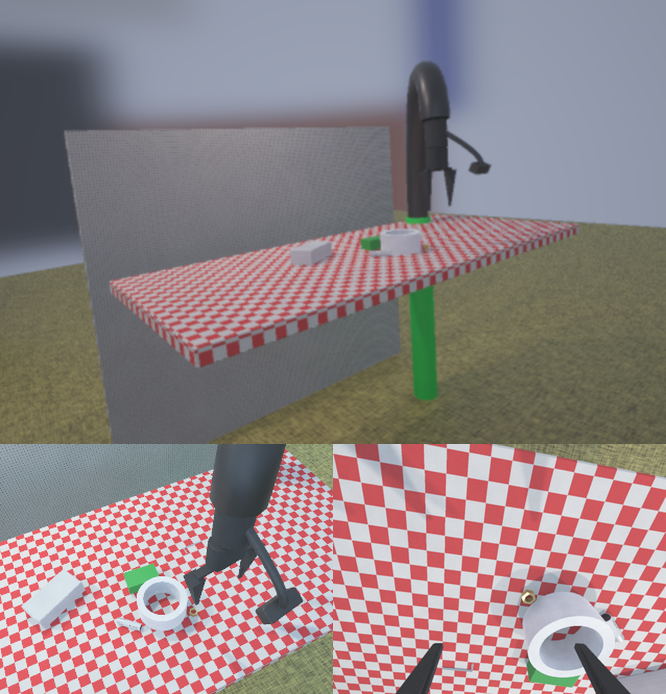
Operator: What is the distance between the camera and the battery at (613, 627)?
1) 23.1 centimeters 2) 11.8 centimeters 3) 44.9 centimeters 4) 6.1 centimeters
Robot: 1
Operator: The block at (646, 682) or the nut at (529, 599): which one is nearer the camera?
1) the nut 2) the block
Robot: 1
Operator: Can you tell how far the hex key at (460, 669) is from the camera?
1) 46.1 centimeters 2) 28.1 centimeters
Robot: 2
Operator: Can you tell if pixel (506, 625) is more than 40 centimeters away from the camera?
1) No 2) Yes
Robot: 1
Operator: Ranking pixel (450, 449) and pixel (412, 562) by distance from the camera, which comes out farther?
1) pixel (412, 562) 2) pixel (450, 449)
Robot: 1
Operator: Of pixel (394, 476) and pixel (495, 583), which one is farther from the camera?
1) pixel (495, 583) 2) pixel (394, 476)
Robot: 1
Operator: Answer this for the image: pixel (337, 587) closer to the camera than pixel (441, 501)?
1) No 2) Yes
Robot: 1
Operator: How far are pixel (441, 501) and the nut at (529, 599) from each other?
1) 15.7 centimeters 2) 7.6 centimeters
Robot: 1
